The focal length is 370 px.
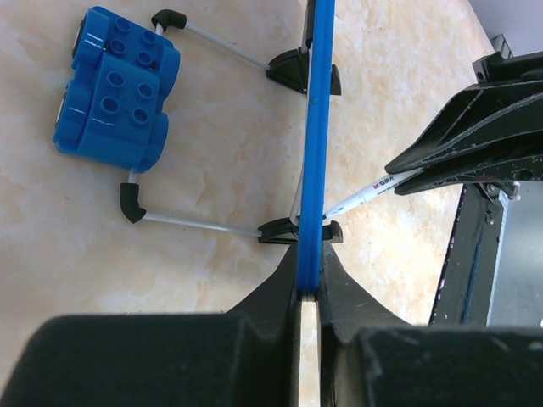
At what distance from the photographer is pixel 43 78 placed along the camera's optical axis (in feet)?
0.76

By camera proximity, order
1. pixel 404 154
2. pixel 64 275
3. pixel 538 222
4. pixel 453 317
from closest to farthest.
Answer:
1. pixel 64 275
2. pixel 404 154
3. pixel 453 317
4. pixel 538 222

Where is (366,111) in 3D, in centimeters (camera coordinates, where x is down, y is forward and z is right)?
(-10.5, 40.9, 10.9)

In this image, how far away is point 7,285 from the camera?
205 millimetres

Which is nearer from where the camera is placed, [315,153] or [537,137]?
[315,153]

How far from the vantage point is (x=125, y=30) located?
0.24 meters

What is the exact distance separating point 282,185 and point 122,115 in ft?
0.47

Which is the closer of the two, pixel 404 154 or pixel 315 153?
pixel 315 153

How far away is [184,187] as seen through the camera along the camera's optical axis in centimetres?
27.0

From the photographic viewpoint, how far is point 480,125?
20.0cm

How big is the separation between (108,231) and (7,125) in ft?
0.25

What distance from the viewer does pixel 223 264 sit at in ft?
0.91

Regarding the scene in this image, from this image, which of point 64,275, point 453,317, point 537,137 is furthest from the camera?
point 453,317

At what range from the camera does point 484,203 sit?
54.4 centimetres

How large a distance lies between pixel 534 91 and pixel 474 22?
1.942ft

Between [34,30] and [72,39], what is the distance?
0.063 feet

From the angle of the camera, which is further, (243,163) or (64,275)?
(243,163)

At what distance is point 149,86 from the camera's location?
22.3cm

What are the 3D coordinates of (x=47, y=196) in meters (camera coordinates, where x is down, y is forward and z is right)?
(-0.004, 0.222, -0.127)

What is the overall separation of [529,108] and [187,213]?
0.22 m

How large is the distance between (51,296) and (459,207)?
19.24 inches

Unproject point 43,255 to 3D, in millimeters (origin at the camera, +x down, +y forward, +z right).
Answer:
(29, 216, -125)

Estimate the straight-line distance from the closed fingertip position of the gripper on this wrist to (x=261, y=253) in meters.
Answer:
0.15

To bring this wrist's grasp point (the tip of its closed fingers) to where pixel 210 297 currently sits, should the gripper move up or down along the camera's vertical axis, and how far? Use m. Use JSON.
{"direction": "down", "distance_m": 0.048}

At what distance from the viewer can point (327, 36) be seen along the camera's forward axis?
0.10 m

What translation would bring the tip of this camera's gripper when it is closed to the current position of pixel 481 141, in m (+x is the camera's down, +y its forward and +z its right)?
(-0.056, 0.054, 0.107)

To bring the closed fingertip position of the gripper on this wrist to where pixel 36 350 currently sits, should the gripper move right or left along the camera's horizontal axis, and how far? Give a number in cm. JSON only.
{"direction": "left", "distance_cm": 3.9}
